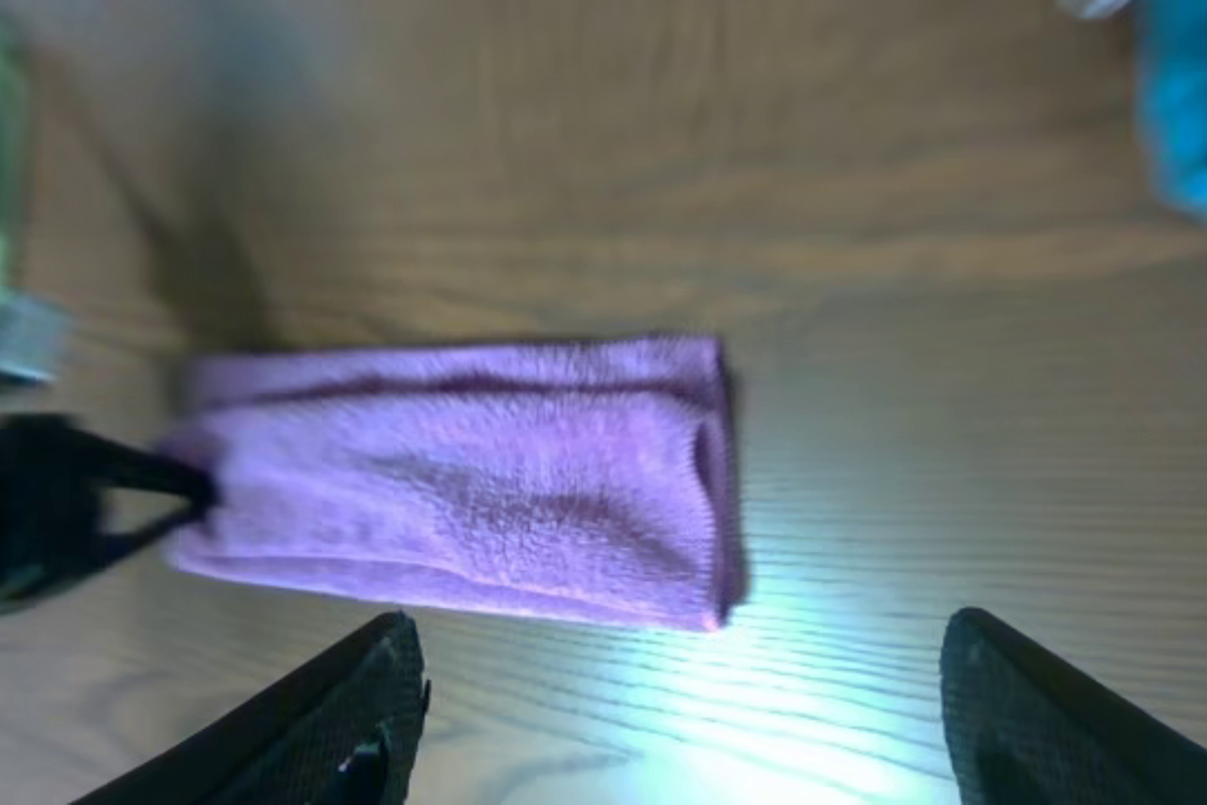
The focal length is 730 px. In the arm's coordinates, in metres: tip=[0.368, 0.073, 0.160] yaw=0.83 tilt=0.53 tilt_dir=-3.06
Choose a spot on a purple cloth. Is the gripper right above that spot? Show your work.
Purple cloth: pixel (483, 479)
Going straight down, the gripper lands at: (870, 466)
Error right in the picture: about -0.166 m
Error up in the picture: about -0.019 m
Picture right, in the arm's axes = (cos(yaw), sin(yaw)) = (cos(0.83), sin(0.83)) = (0.675, 0.738)
Picture up, in the arm's axes = (-sin(yaw), cos(yaw)) = (-0.738, 0.675)
Move = error right * picture right + error up * picture up = -0.166 * (0.675, 0.738) + (-0.019) * (-0.738, 0.675) = (-0.098, -0.135) m
Target = tip + move = (0.368, 0.073) + (-0.098, -0.135) = (0.270, -0.062) m
Distance to move = sqrt((-0.098)^2 + (-0.135)^2) = 0.167 m
Lined up (within 0.02 m)? 0.167 >= 0.02, so no
